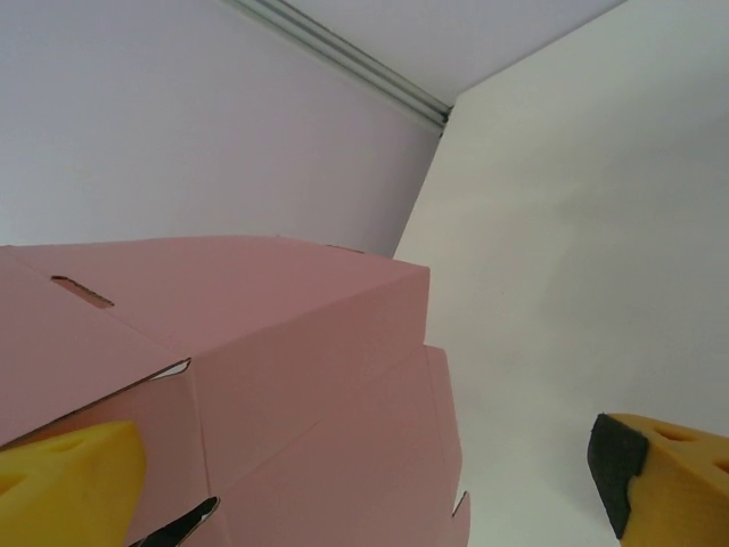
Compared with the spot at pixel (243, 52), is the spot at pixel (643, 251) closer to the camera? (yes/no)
Yes

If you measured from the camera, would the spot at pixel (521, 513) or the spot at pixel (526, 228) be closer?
The spot at pixel (521, 513)

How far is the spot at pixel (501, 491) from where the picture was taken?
343 mm

